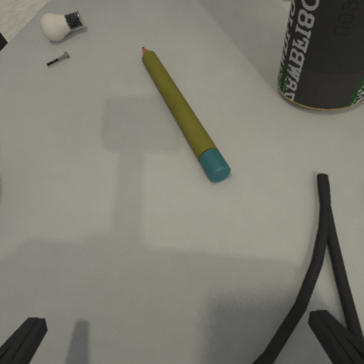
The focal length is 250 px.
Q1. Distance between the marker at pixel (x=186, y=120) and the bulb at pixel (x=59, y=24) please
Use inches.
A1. 7.7

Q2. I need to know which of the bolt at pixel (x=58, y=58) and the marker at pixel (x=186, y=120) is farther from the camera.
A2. bolt

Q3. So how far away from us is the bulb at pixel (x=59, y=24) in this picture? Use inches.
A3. 9.5

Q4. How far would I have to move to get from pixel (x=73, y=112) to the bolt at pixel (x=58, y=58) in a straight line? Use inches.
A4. 3.2

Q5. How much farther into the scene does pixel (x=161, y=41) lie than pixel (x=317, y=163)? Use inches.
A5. 3.6

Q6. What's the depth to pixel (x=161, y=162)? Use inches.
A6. 5.8

